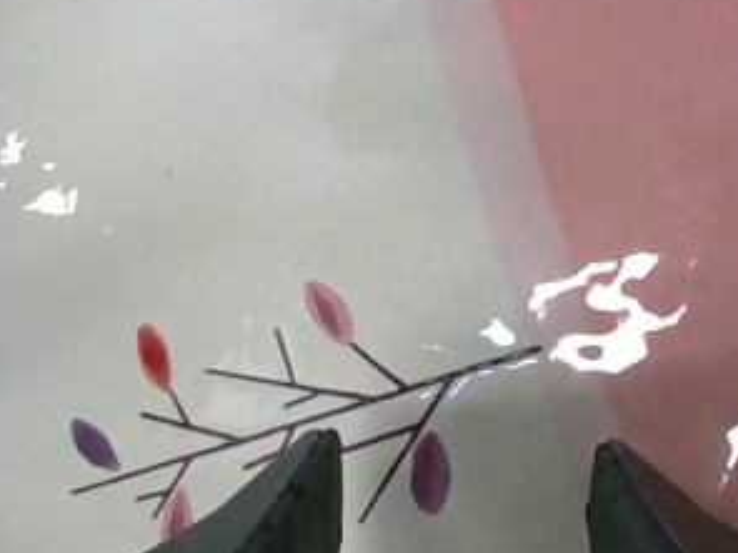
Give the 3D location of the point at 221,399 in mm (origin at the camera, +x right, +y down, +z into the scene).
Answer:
(-26, 22, 179)

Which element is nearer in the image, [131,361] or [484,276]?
[484,276]

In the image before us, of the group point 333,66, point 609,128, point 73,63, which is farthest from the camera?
point 73,63

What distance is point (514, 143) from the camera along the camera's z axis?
0.167m

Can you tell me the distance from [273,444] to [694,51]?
0.098 meters

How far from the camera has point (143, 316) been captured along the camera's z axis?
19.0 cm

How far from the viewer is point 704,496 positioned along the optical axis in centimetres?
14.2

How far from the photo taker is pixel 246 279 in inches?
7.20

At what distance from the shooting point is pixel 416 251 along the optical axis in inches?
6.71

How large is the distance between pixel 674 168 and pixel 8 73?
0.139 meters

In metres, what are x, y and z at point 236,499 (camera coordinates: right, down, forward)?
(-0.016, 0.027, 0.118)

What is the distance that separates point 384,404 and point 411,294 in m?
0.019

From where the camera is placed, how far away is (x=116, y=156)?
0.200m

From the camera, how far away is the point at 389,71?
0.591ft

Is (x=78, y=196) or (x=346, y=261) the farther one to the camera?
(x=78, y=196)

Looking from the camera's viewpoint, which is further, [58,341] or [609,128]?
[58,341]

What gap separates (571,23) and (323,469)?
3.44 inches

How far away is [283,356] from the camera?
0.176 meters

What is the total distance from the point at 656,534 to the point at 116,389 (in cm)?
11.9

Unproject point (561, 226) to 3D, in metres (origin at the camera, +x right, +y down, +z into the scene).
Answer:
(0.032, -0.008, 0.161)

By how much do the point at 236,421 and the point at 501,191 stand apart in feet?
0.204

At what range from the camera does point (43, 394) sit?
0.640 feet

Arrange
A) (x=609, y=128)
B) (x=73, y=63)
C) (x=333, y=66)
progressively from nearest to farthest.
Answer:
(x=609, y=128) < (x=333, y=66) < (x=73, y=63)
